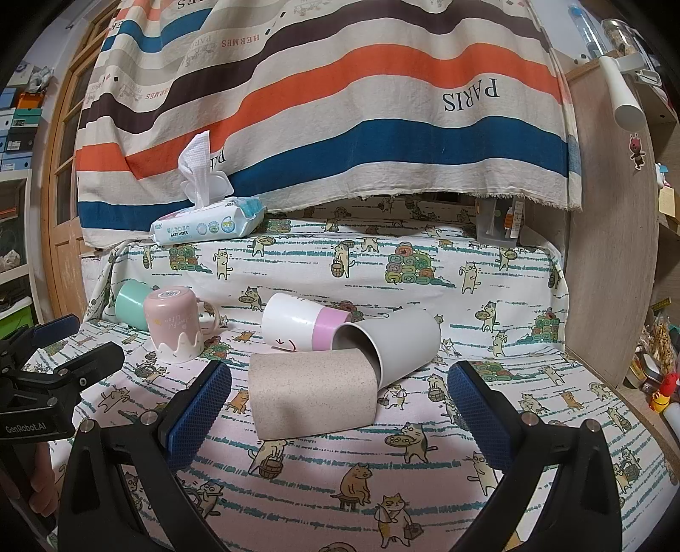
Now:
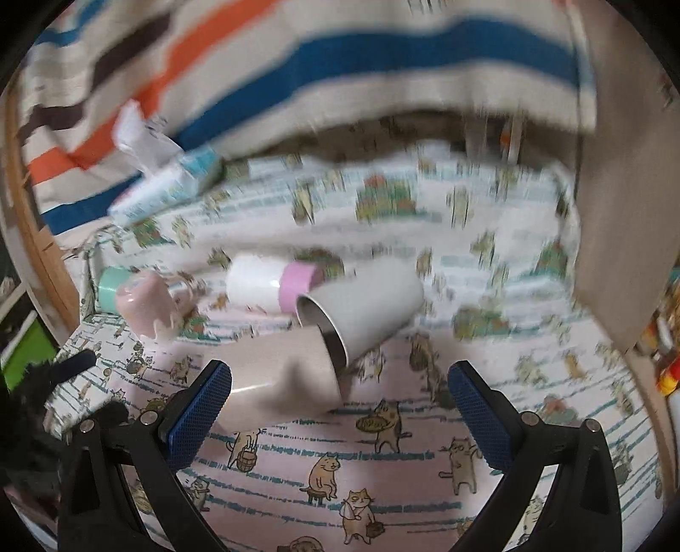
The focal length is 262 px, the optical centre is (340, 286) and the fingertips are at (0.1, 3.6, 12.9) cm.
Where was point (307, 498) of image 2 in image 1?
[339, 504]
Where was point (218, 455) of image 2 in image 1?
[237, 461]
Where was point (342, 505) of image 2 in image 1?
[377, 509]
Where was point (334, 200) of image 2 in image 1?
[368, 260]
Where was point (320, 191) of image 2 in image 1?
[357, 251]
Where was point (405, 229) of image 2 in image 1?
[424, 292]
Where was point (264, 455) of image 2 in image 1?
[291, 464]
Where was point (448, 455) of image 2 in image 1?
[472, 464]
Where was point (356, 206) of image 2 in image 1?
[386, 267]
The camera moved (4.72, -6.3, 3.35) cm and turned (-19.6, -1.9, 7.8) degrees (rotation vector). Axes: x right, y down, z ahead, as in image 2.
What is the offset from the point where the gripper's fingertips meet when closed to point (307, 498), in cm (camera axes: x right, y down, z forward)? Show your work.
In image 1: (339, 504)
Lens distortion: too large to triangulate
Depth by eye ≈ 15.0 cm
Right of the camera ≈ -2.5 cm
Down from the camera ≈ 16.2 cm
From the fingertips = (right, down, depth) - fingertips = (-2.5, 16.2, 15.0) - (0.1, 3.6, 12.9) = (-2.6, 12.6, 2.1) cm
Between the fingers? no
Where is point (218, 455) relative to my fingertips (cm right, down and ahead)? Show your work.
In image 1: (237, 461)
Lens distortion: too large to triangulate
Depth by eye ≈ 18.2 cm
Right of the camera ≈ -11.1 cm
Down from the camera ≈ 15.4 cm
From the fingertips = (right, down, depth) - fingertips = (-11.1, 15.4, 18.2) - (0.1, 3.6, 12.9) = (-11.2, 11.8, 5.3) cm
Between the fingers? no
